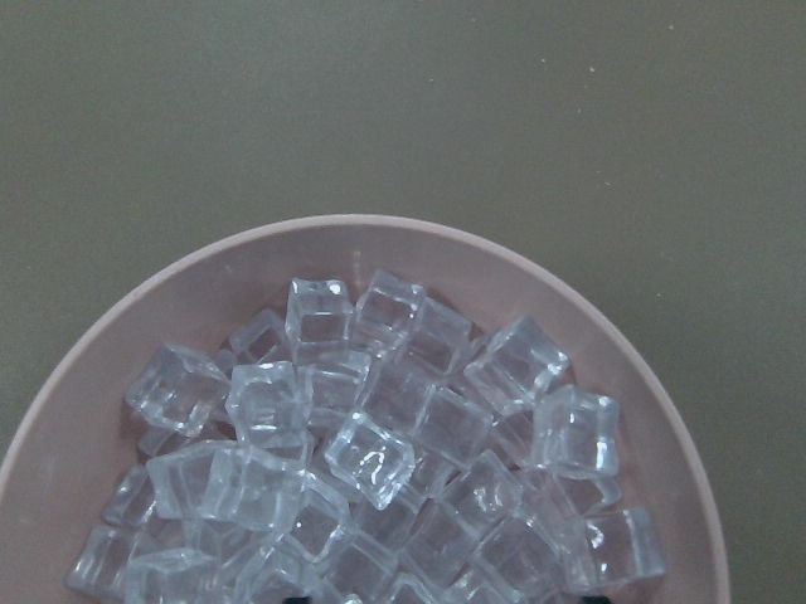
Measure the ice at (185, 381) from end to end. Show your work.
Physical span ≈ 2.8 cm
Opposite edges: (154, 424), (205, 356)
Span in the image = √((205 − 154)² + (424 − 356)²) = 85 px
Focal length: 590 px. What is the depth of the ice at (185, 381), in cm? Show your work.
Distance from the camera = focal length × physical span ÷ span in the image = 590 × 2.8 ÷ 85 = 19.4 cm
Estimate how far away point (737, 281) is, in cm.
27.2
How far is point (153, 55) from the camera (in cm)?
30.8
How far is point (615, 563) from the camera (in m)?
0.178
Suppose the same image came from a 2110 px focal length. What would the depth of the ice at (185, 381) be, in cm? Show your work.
Distance from the camera = focal length × physical span ÷ span in the image = 2110 × 2.8 ÷ 85 = 69.5 cm
